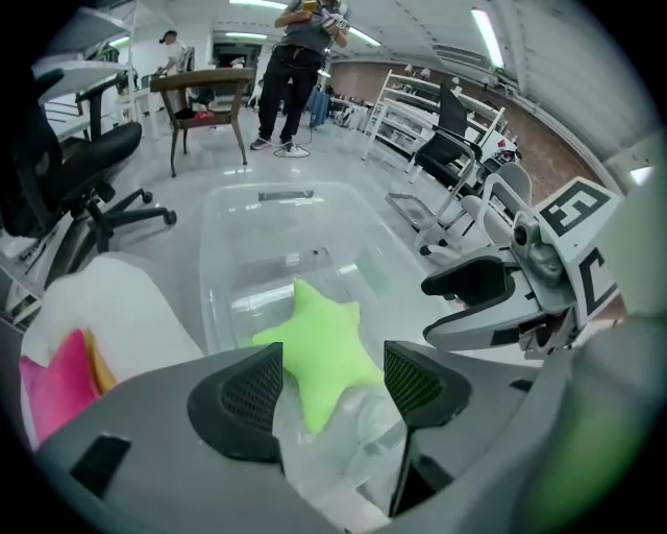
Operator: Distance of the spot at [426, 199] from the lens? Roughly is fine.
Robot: 167 centimetres
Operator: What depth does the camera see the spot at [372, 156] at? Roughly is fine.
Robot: 211 centimetres
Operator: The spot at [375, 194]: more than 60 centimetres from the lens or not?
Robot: Yes
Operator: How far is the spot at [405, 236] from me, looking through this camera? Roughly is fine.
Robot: 100 centimetres
